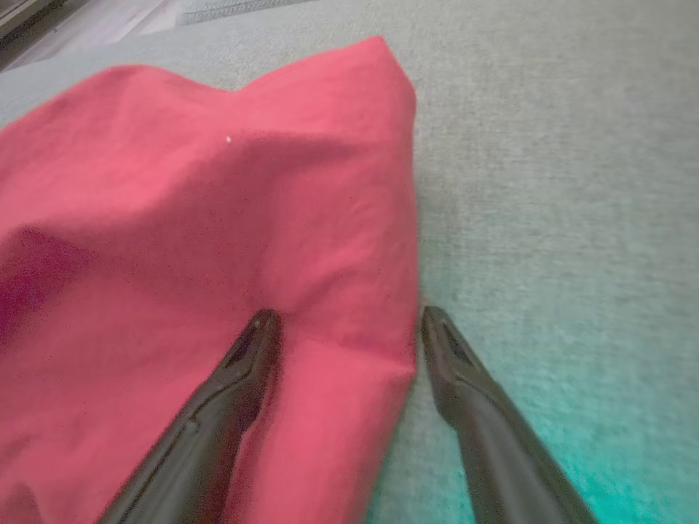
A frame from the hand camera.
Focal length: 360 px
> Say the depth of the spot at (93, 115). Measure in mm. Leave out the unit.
110
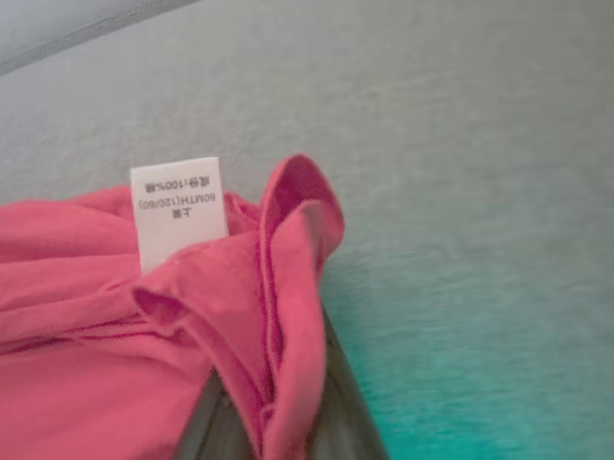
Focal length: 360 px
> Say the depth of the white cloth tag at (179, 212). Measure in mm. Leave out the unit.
104
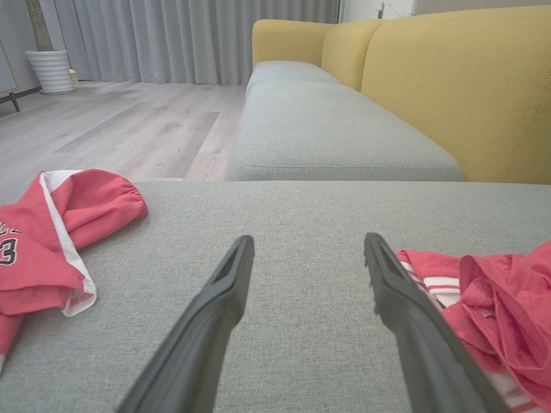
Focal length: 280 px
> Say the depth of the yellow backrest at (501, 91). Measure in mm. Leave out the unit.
568
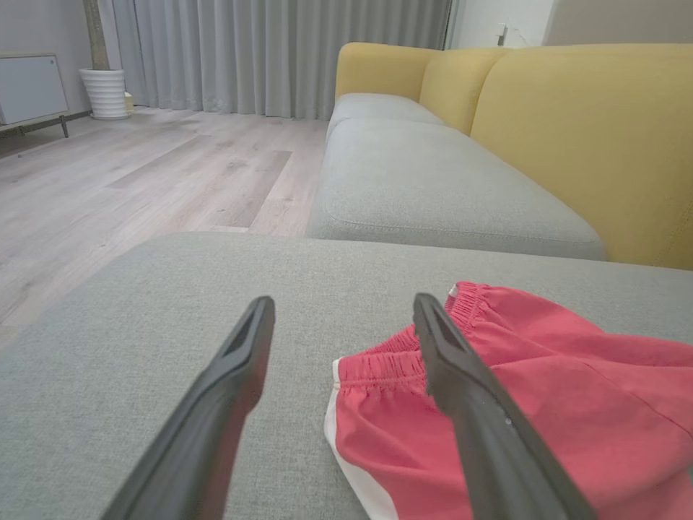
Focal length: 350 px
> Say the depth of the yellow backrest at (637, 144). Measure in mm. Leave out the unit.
669
